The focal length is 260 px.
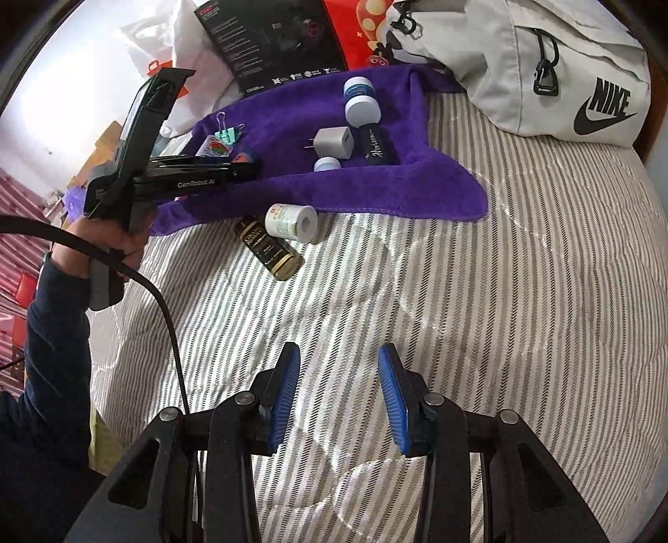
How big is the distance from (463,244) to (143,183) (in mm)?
234

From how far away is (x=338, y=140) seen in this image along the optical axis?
20.1cm

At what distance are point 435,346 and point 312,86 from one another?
1.107ft

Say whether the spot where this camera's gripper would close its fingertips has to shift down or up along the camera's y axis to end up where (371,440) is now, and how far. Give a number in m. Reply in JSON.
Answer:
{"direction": "down", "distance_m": 0.058}

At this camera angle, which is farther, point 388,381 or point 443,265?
point 443,265

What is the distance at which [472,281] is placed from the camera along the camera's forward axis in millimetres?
154

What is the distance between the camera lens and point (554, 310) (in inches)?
5.06

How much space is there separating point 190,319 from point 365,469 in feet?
0.636

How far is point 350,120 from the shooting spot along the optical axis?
0.223m

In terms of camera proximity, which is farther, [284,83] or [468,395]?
[284,83]

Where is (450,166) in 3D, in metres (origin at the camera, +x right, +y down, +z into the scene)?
(0.078, -0.082, 0.154)

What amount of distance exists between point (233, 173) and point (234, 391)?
0.640ft

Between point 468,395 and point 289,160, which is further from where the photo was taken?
point 289,160

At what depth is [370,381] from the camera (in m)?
0.149

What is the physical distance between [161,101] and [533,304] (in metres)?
0.298

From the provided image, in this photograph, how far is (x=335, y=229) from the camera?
20.0 cm

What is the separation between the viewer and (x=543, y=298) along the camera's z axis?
0.134 m

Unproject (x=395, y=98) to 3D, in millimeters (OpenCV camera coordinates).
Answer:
(67, -218, 239)

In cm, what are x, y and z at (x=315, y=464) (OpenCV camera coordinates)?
(-1.6, 11.7, 13.7)

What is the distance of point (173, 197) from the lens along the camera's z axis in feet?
0.515

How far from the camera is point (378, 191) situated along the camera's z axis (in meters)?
0.172

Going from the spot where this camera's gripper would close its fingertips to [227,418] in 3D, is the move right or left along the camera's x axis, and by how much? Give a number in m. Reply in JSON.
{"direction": "left", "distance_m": 0.035}

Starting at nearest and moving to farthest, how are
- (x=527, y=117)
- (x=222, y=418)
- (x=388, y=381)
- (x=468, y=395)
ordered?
(x=222, y=418) → (x=388, y=381) → (x=468, y=395) → (x=527, y=117)

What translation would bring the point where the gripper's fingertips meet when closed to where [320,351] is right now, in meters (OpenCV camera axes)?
(-0.013, 0.007, 0.037)

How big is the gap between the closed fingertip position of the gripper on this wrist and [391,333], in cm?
4.3

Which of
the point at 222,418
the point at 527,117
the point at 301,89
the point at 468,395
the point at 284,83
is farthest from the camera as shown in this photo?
the point at 284,83

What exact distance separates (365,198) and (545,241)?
14.4 centimetres
